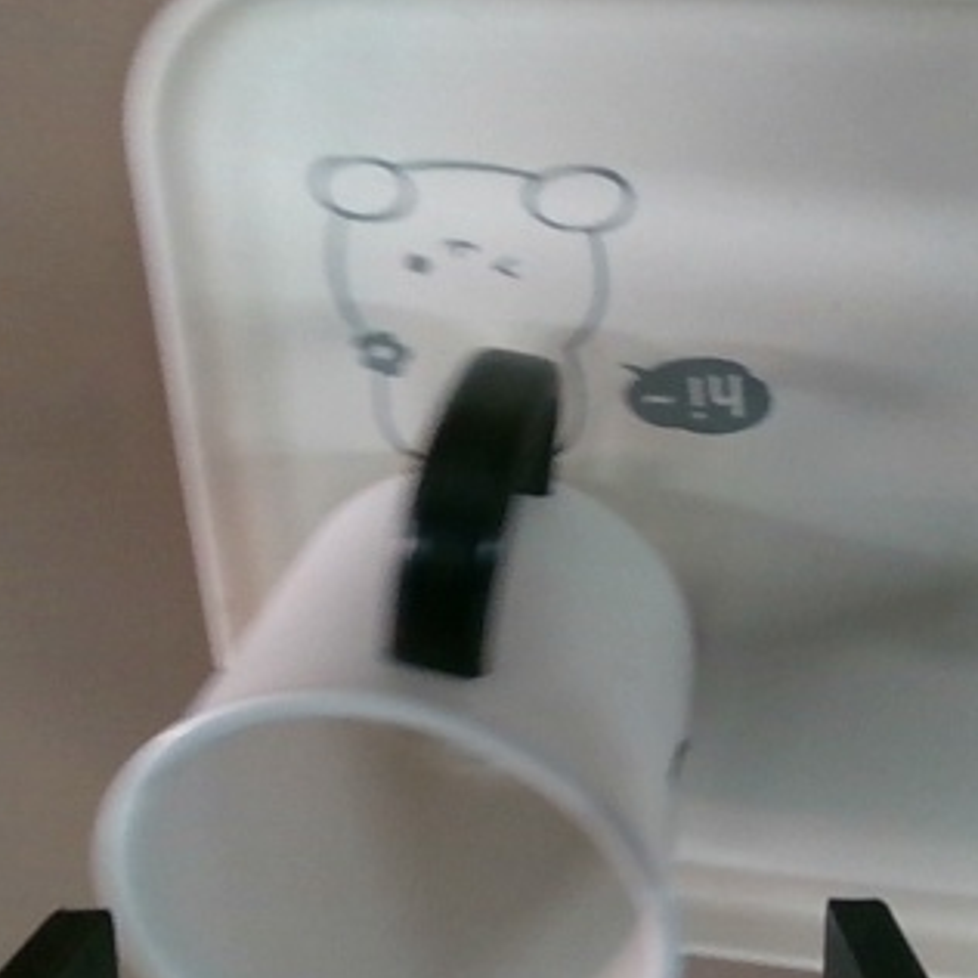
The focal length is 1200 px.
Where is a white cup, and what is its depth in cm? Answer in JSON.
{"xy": [382, 874], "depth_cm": 24.3}
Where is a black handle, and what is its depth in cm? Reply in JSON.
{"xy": [487, 462], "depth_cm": 18.2}
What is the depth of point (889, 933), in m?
0.137
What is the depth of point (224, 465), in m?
0.259
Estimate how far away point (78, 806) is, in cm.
31.9
